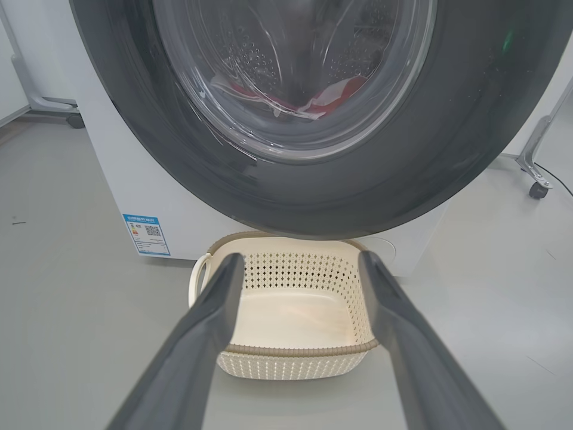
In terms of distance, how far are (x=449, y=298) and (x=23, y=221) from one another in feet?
2.855

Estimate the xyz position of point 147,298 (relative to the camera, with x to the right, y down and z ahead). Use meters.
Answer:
(-0.235, 0.142, 0.493)

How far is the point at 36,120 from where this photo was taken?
0.867 meters

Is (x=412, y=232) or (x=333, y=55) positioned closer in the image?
(x=333, y=55)

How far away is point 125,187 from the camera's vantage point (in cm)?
49.0

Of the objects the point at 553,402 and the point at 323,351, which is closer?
the point at 323,351

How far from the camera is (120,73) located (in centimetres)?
33.9

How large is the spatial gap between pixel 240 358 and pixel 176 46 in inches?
14.80

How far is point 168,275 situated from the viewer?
1.755 ft

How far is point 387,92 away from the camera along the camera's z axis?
36.2cm

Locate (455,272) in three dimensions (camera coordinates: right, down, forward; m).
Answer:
(0.374, 0.127, 0.619)

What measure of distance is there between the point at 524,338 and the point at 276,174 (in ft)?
1.848

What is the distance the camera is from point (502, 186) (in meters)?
0.925

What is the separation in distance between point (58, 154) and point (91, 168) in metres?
0.108

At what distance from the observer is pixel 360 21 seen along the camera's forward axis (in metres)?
0.344

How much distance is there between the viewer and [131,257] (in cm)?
55.1

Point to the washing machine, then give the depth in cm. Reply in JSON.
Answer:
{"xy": [123, 184], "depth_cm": 48.7}

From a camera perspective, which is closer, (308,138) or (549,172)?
(308,138)
